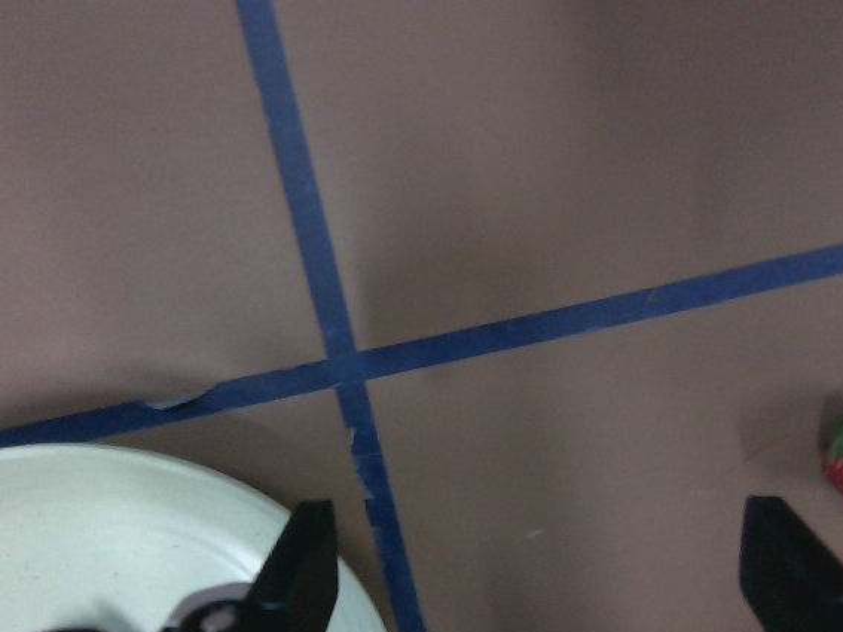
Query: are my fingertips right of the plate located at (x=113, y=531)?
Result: Yes.
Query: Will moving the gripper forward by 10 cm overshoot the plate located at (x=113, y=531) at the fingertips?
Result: Yes.
